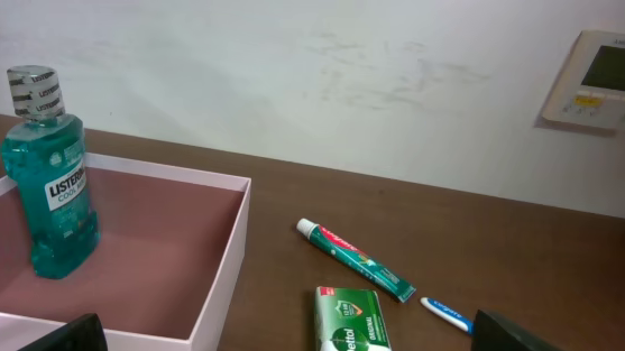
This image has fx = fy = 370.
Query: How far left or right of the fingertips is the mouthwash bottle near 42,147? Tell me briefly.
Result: About 176mm to the left, I think.
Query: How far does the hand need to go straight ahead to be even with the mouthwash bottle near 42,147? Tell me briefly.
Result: 186mm or so.
